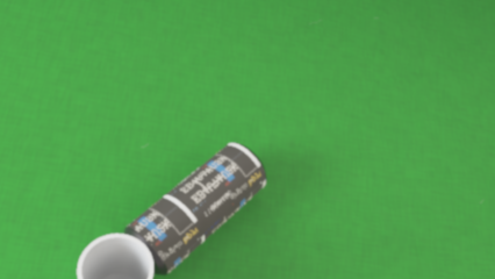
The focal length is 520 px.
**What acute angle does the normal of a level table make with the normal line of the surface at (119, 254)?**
approx. 89°

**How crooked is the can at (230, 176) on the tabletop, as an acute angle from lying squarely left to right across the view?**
approx. 47°

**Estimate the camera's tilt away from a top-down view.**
approx. 32°

